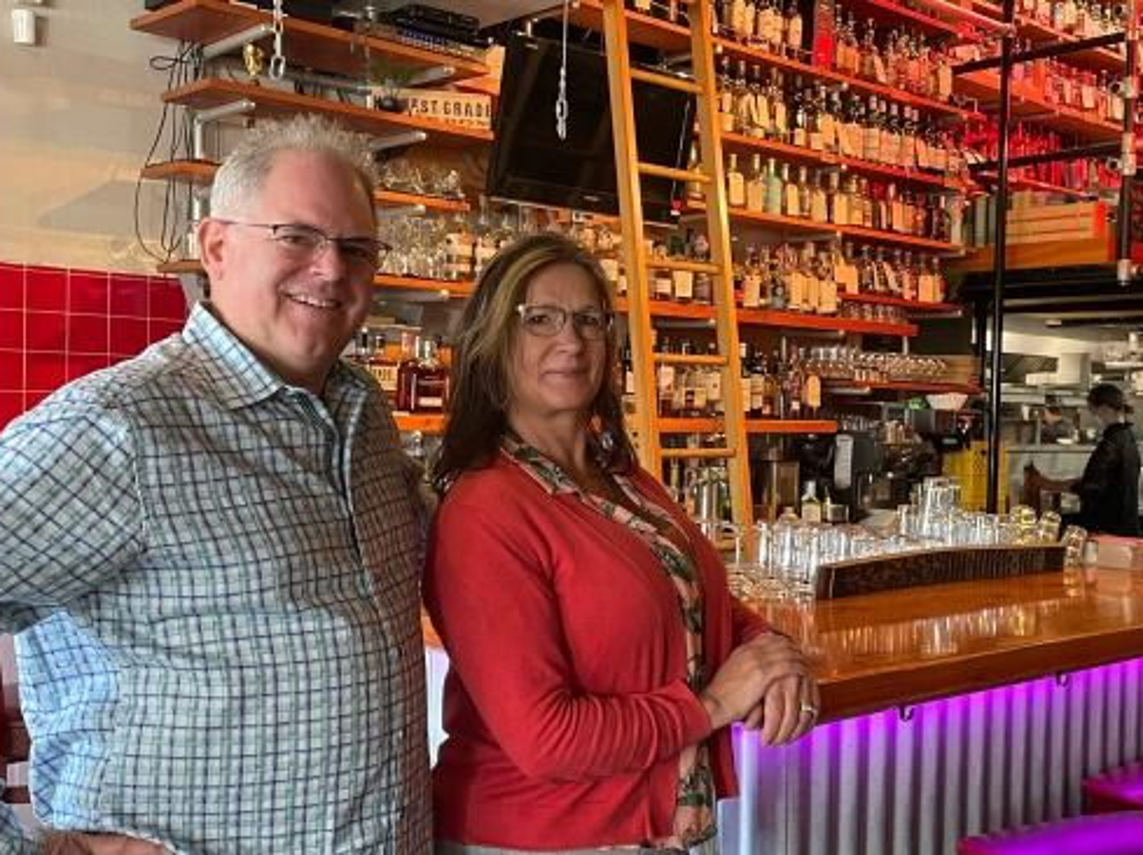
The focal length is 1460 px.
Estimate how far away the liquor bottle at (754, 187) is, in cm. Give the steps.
Edge pixels: (755, 154), (754, 212)
Physical size ~ 25.3 cm
Apparent size = sqrt((755 - 754)**2 + (212 - 154)**2) = 58 px
Depth = focal length * physical size / apparent size = 1460 * 25.3 / 58 = 636.9 cm
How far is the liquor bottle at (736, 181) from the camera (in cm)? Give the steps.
Edge pixels: (733, 153), (740, 210)
Physical size ~ 24.3 cm
Apparent size = sqrt((740 - 733)**2 + (210 - 153)**2) = 57 px
Depth = focal length * physical size / apparent size = 1460 * 24.3 / 57 = 622.4 cm
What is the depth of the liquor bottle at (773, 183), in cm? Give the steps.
Edge pixels: (772, 157), (773, 215)
Physical size ~ 24.9 cm
Apparent size = sqrt((773 - 772)**2 + (215 - 157)**2) = 58 px
Depth = focal length * physical size / apparent size = 1460 * 24.9 / 58 = 626.8 cm
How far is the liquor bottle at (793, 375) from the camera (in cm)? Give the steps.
Edge pixels: (786, 343), (794, 417)
Physical size ~ 32.4 cm
Apparent size = sqrt((794 - 786)**2 + (417 - 343)**2) = 74 px
Depth = focal length * physical size / apparent size = 1460 * 32.4 / 74 = 639.2 cm
